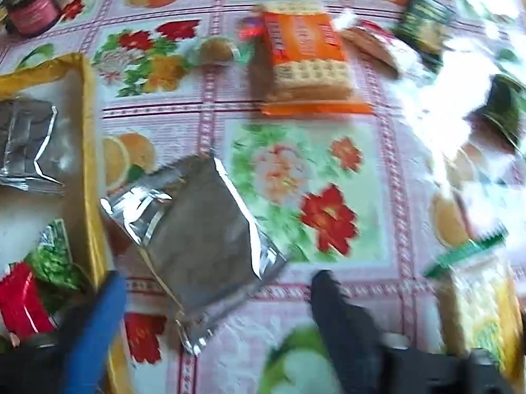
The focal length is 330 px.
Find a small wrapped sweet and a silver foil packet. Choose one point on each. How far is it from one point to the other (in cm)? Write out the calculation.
Small wrapped sweet: at (214, 49), depth ≈ 21.5 cm
Silver foil packet: at (199, 237), depth ≈ 16.0 cm
Difference across the image ≈ 12.4 cm
Depth difference = 21.5 − 16.0 = 5.5 cm
Straight-line distance = √(difference across the image² + depth difference²) = √(12.4² + 5.5²) = 13.6 cm
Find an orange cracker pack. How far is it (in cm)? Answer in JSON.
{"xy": [304, 57], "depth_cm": 19.9}
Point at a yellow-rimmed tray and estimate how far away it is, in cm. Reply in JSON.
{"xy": [90, 142], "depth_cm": 17.6}
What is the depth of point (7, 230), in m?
0.193
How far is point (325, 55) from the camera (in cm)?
19.8
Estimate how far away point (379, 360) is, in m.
0.068
